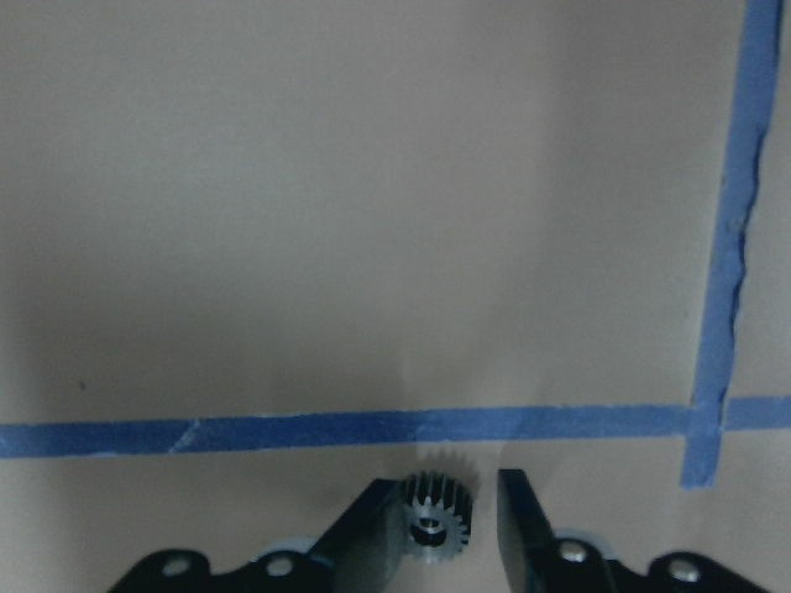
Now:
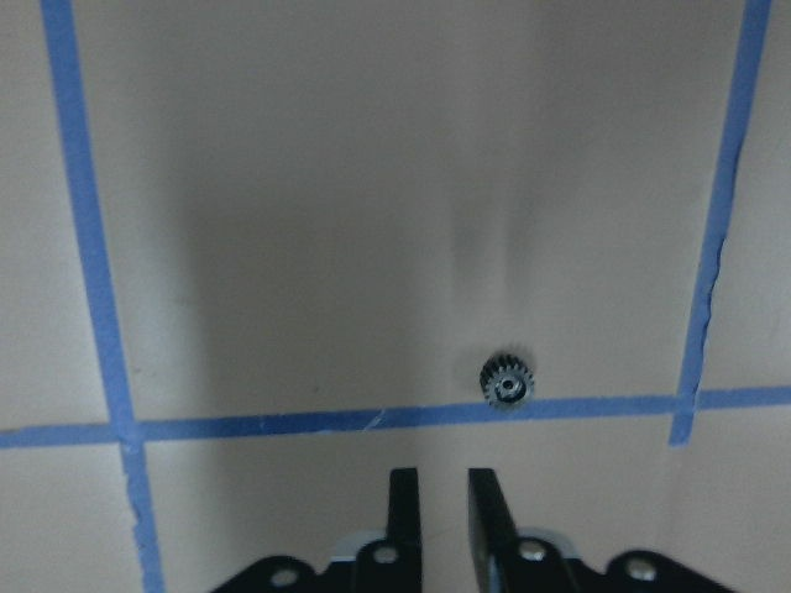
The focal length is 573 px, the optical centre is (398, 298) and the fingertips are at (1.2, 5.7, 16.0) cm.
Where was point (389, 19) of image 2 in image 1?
out of view
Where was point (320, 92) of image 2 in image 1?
out of view
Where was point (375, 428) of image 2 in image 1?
[187, 450]
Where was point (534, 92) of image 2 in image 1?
out of view
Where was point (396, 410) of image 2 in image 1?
[218, 423]
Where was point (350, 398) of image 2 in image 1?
[140, 402]
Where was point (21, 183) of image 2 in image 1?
out of view
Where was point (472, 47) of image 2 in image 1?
out of view
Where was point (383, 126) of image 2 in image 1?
out of view
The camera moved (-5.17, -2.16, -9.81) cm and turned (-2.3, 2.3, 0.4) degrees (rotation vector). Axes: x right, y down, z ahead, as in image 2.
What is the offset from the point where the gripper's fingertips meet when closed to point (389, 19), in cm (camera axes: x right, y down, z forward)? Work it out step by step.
Same point in image 1: out of view, so can't triangulate
Depth by eye ≈ 20.0 cm
Right of the camera = (x − centre x) × depth ÷ focal length = (389 − 398) × 20.0 ÷ 573 = -0.3 cm
Down from the camera = (y − centre y) × depth ÷ focal length = (19 − 298) × 20.0 ÷ 573 = -9.7 cm
From the fingertips = (right, down, depth) − fingertips = (-0.3, -9.7, 20.0) − (1.2, 5.7, 16.0) = (-1.5, -15.4, 4.0) cm
Between the fingers? no
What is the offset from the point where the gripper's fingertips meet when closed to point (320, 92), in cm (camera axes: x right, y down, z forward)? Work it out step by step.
Same point in image 1: out of view, so can't triangulate
Depth by eye ≈ 20.5 cm
Right of the camera = (x − centre x) × depth ÷ focal length = (320 − 398) × 20.5 ÷ 573 = -2.8 cm
Down from the camera = (y − centre y) × depth ÷ focal length = (92 − 298) × 20.5 ÷ 573 = -7.4 cm
From the fingertips = (right, down, depth) − fingertips = (-2.8, -7.4, 20.5) − (1.2, 5.7, 16.0) = (-4.0, -13.1, 4.5) cm
Between the fingers? no
